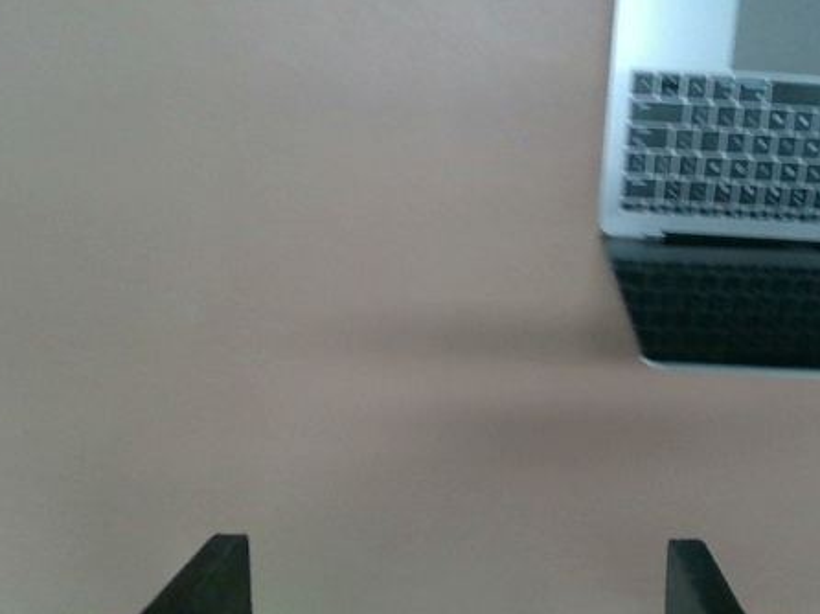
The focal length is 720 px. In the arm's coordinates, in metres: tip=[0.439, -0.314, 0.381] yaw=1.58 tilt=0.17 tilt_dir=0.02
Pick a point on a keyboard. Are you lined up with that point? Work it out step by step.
Keyboard: at (717, 146)
Where the gripper would land: (490, 237)
Error right in the picture ≈ 0.168 m
Error up in the picture ≈ 0.064 m
Picture right, in the arm's axes = (cos(yaw), sin(yaw)) = (cos(1.58), sin(1.58)) = (-0.009, 1.000)
Picture up, in the arm's axes = (-sin(yaw), cos(yaw)) = (-1.000, -0.009)
Move = error right · picture right + error up · picture up = 0.168 · (-0.009, 1.000) + 0.064 · (-1.000, -0.009) = (-0.066, 0.167) m
New position = tip + move = (0.439, -0.314) + (-0.066, 0.167) = (0.373, -0.147) m
Distance to move = √((-0.066)² + 0.167²) = 0.180 m
Lined up (within 0.02 m)? 0.180 ≥ 0.02, so no
